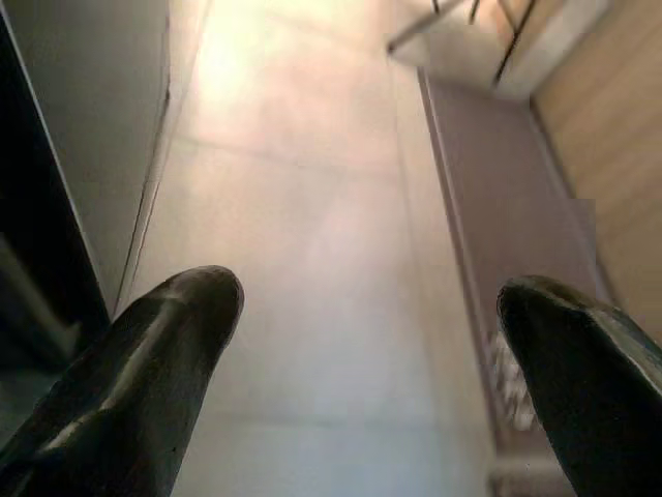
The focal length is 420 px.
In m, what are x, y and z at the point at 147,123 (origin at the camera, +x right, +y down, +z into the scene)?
(-0.319, -0.219, 0.745)

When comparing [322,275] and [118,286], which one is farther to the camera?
[322,275]

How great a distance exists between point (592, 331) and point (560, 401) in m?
0.016

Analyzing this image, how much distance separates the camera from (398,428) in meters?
0.766

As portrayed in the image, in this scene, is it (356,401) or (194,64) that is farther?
(194,64)

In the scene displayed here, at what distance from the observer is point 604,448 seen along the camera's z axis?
0.220 feet

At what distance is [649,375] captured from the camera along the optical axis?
0.062 m

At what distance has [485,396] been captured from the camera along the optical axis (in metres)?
0.851

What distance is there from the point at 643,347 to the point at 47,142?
35.8cm

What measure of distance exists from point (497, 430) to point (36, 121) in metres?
0.887

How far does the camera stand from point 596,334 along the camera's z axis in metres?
0.070

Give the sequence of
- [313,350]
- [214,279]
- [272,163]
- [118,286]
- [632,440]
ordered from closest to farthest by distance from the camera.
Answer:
[632,440] < [214,279] < [118,286] < [313,350] < [272,163]

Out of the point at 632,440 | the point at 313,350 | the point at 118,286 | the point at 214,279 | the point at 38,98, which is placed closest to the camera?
the point at 632,440

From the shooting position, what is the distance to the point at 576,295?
0.269 feet

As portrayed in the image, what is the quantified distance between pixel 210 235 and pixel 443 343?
52.8 cm

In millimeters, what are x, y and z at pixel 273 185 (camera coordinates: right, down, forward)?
(-114, -132, 920)

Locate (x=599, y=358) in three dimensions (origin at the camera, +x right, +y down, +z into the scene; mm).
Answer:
(45, 19, 68)

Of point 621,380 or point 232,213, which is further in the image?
point 232,213

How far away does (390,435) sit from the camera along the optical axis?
75.6 centimetres

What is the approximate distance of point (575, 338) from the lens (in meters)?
0.074

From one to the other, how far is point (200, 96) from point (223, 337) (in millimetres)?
988

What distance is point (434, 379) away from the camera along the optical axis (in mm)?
830

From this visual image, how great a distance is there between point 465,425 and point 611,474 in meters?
0.839
